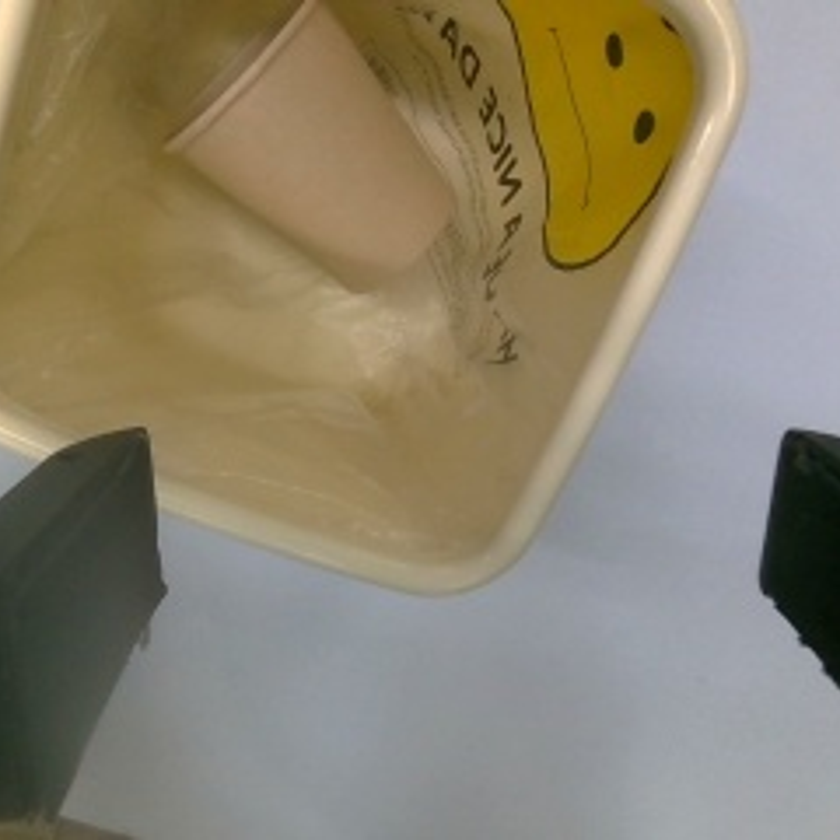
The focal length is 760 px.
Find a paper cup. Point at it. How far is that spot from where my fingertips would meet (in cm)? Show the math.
Where the fingertips would meet: at (450, 478), depth ≈ 11.2 cm
Paper cup: at (302, 141), depth ≈ 23.1 cm
Ahead = object depth - fingertip depth = 23.1 - 11.2 = 11.9 cm
Right of the fingertips ≈ -3.5 cm
Down from the fingertips ≈ -9.4 cm
Total distance = √(ahead² + right² + down²) = √(11.9² + (-3.5)² + (-9.4)²) = 15.6 cm
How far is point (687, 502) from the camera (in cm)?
34.9
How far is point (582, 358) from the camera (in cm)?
18.4
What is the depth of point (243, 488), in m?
0.204
